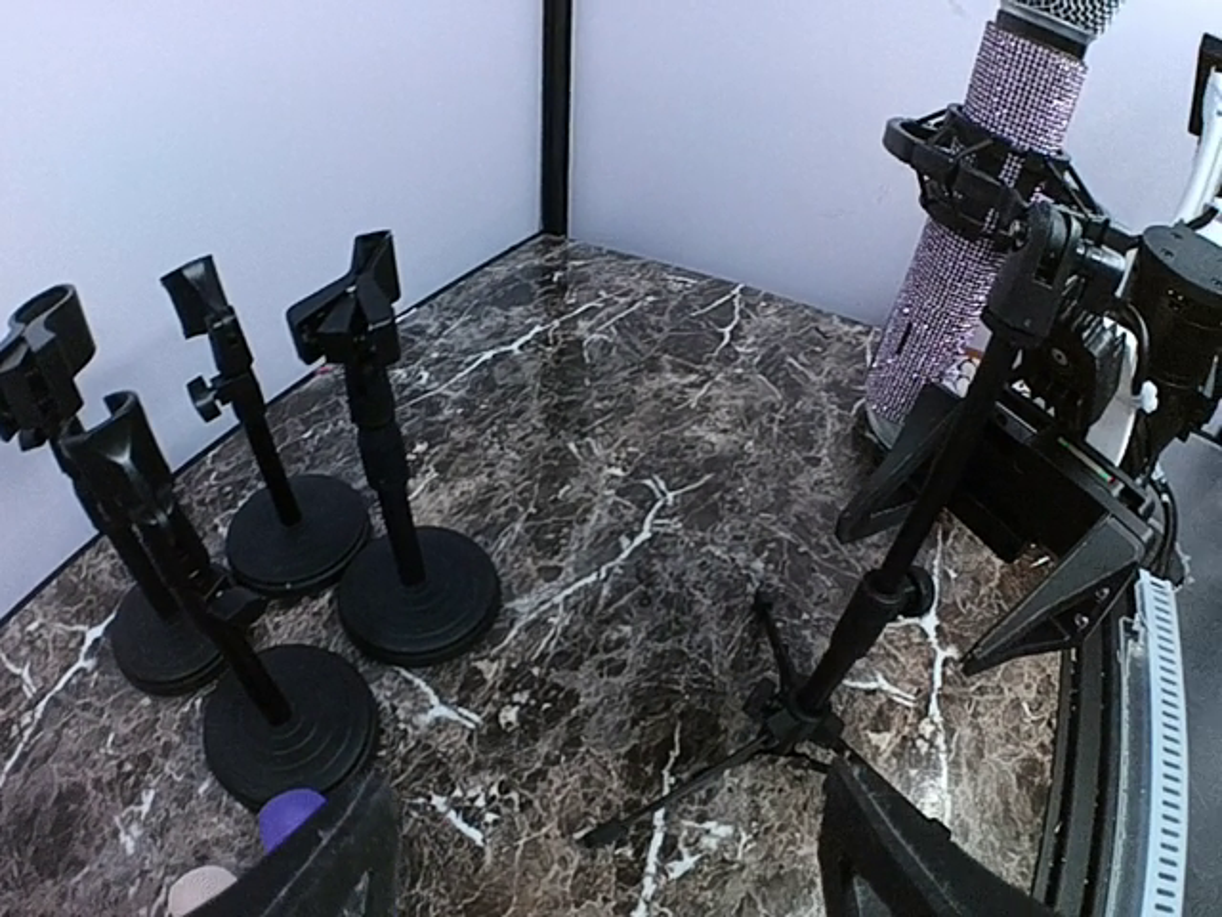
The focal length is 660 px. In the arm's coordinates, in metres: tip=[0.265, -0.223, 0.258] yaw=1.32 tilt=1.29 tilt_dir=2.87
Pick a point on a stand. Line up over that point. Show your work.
Stand: pixel (913, 524)
Where the gripper would land: below the image
Error right in the image ≈ 0.115 m
Error up in the image ≈ 0.116 m
Image right, in the arm's axes = (cos(yaw), sin(yaw)) = (cos(1.32), sin(1.32)) = (0.248, 0.969)
Image up, in the arm's axes = (-sin(yaw), cos(yaw)) = (-0.969, 0.248)
Move = error right × image right + error up × image up = 0.115 × (0.248, 0.969) + 0.116 × (-0.969, 0.248) = (-0.084, 0.140) m
New position = tip + move = (0.265, -0.223) + (-0.084, 0.140) = (0.181, -0.083) m
Distance to move = √((-0.084)² + 0.140²) = 0.163 m
Lined up before moving (within 0.02 m)? 0.163 ≥ 0.02, so no
